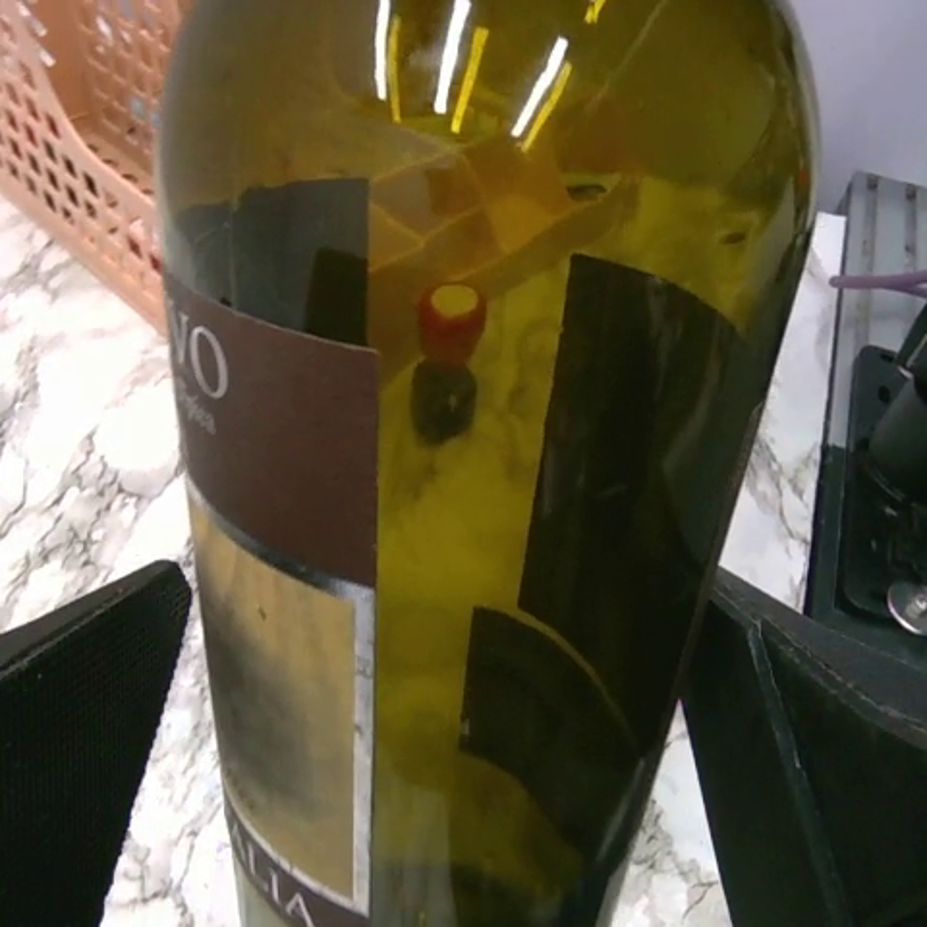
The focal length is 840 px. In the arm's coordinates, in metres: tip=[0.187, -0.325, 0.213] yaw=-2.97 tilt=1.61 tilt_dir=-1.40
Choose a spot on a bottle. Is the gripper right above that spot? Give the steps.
Bottle: at (487, 197)
Going straight down, the gripper lands at: (398, 900)
Error right in the image ≈ 0.003 m
Error up in the image ≈ -0.020 m (as if seen from straight overhead; perspective puts the point's pixel above the landing spot)
Image right, in the arm's axes = (cos(yaw), sin(yaw)) = (cos(-2.97), sin(-2.97)) = (-0.985, -0.171)
Image up, in the arm's axes = (-sin(yaw), cos(yaw)) = (0.171, -0.985)
Move = error right × image right + error up × image up = 0.003 × (-0.985, -0.171) + (-0.020) × (0.171, -0.985) = (-0.006, 0.019) m
Target = tip + move = (0.187, -0.325) + (-0.006, 0.019) = (0.181, -0.306) m
Distance to move = √((-0.006)² + 0.019²) = 0.01992 m
Lined up (within 0.02 m)? 0.01992 < 0.02, so yes
